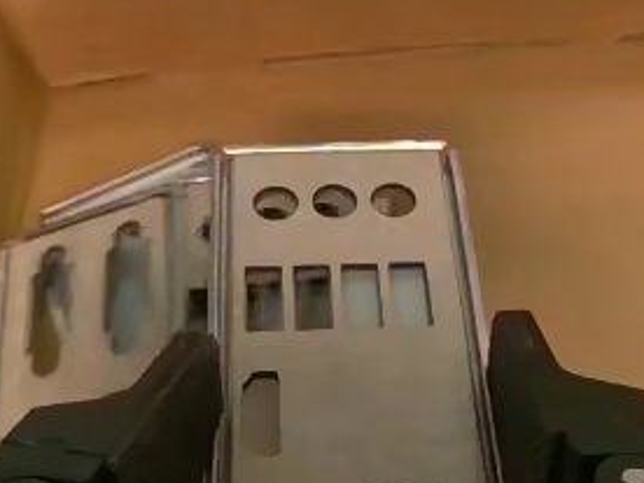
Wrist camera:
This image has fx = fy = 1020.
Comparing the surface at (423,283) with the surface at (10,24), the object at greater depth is the surface at (10,24).
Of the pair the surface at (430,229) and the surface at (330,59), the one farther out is the surface at (330,59).
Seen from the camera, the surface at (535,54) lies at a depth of 25.3 cm.
